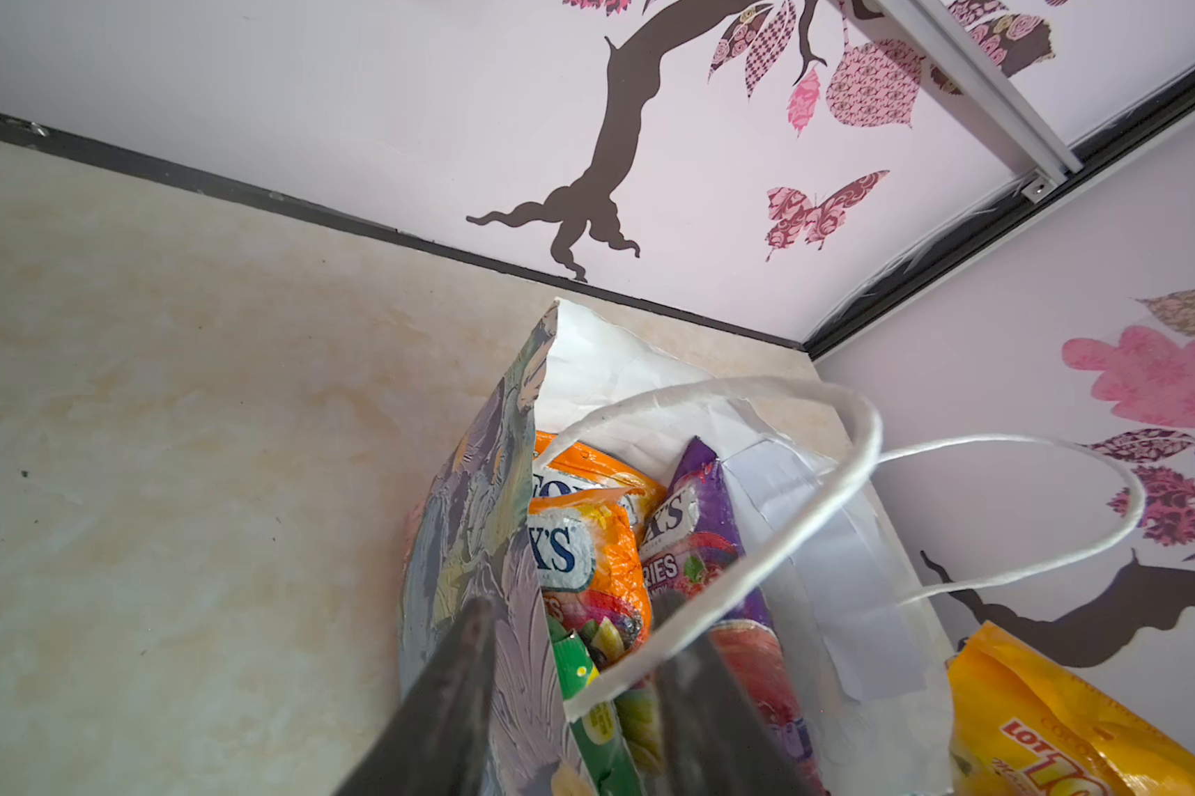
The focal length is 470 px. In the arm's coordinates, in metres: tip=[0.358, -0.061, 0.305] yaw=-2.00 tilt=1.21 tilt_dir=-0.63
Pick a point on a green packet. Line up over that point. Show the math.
Green packet: at (597, 736)
Going straight down, the gripper lands at: (347, 734)
Error right in the picture: about 0.066 m
Error up in the picture: about -0.010 m
Picture right, in the arm's axes = (cos(yaw), sin(yaw)) = (cos(-2.00), sin(-2.00)) = (-0.416, -0.909)
Picture up, in the arm's axes = (-sin(yaw), cos(yaw)) = (0.909, -0.416)
Move = error right * picture right + error up * picture up = 0.066 * (-0.416, -0.909) + (-0.010) * (0.909, -0.416) = (-0.037, -0.056) m
Target = tip + move = (0.358, -0.061) + (-0.037, -0.056) = (0.321, -0.117) m
Distance to move = sqrt((-0.037)^2 + (-0.056)^2) = 0.067 m
Lined up before moving (within 0.02 m)? 0.067 >= 0.02, so no
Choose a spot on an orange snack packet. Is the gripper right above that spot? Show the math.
Orange snack packet: at (584, 469)
Going straight down, the gripper lands at: (347, 734)
Error right in the picture: about 0.089 m
Error up in the picture: about 0.120 m
Picture right, in the arm's axes = (cos(yaw), sin(yaw)) = (cos(-2.00), sin(-2.00)) = (-0.416, -0.909)
Picture up, in the arm's axes = (-sin(yaw), cos(yaw)) = (0.909, -0.416)
Move = error right * picture right + error up * picture up = 0.089 * (-0.416, -0.909) + 0.120 * (0.909, -0.416) = (0.072, -0.131) m
Target = tip + move = (0.358, -0.061) + (0.072, -0.131) = (0.430, -0.192) m
Distance to move = sqrt(0.072^2 + (-0.131)^2) = 0.149 m
Lined up (within 0.02 m)? 0.149 >= 0.02, so no
